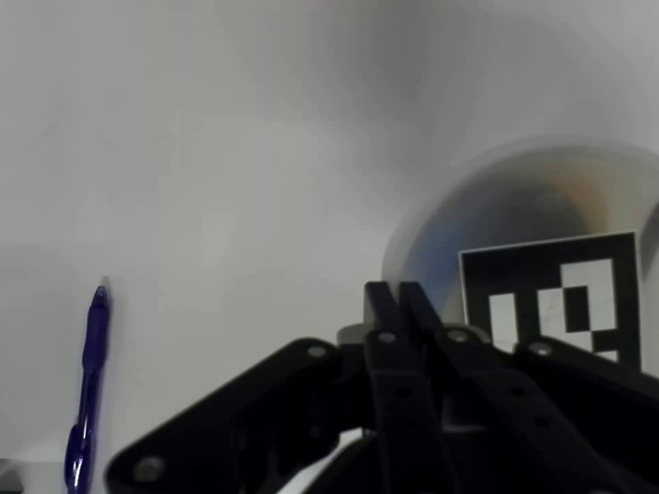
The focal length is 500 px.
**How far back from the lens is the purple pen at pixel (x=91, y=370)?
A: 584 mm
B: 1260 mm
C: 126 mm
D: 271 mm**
D: 271 mm

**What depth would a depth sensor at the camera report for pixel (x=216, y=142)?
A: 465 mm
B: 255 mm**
B: 255 mm

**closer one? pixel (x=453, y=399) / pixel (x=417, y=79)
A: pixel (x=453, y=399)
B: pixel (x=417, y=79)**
A: pixel (x=453, y=399)

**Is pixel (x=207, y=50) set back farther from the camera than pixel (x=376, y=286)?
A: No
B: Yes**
B: Yes

